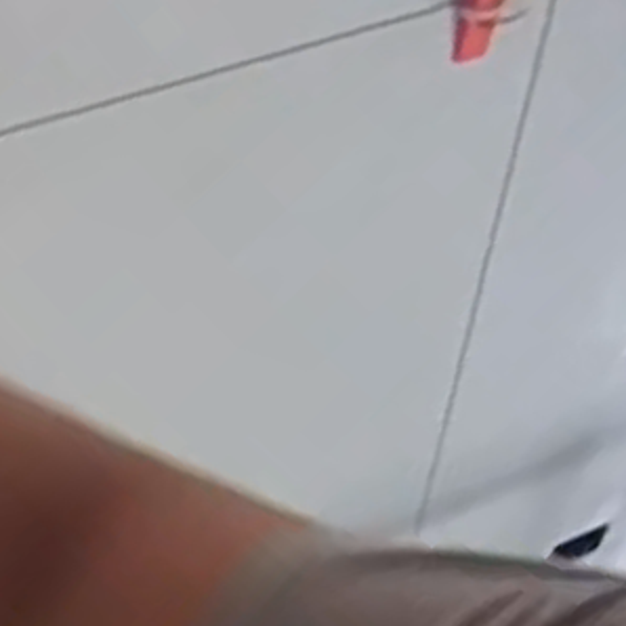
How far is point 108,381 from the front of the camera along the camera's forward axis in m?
1.29

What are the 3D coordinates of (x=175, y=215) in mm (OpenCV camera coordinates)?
(-111, -79, 1163)

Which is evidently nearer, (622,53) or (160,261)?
(622,53)

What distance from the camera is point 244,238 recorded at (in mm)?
1160

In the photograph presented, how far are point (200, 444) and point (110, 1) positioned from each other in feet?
1.43

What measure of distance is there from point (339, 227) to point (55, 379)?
32.2 cm

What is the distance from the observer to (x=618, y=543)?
1.56m

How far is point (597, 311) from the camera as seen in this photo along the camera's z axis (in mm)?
1277

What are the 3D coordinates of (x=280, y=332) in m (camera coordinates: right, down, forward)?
(-0.028, 0.017, 1.227)

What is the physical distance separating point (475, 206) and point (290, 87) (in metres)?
0.16

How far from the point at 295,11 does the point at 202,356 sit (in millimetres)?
379

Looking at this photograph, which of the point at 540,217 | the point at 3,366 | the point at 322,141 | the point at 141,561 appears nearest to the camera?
the point at 141,561

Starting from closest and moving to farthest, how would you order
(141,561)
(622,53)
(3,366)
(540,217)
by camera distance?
(141,561) → (622,53) → (540,217) → (3,366)

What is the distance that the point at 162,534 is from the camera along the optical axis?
374 mm

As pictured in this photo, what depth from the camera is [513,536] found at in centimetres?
149.0

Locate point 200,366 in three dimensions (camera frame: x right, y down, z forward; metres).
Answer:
(-0.099, 0.047, 1.276)

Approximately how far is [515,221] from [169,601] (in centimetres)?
83.5

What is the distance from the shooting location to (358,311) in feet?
3.91

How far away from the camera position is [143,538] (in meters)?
0.37

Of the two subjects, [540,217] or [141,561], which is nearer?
[141,561]

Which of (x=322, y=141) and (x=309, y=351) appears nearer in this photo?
(x=322, y=141)

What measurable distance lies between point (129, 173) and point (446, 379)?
323 mm

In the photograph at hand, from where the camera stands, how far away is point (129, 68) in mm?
1126
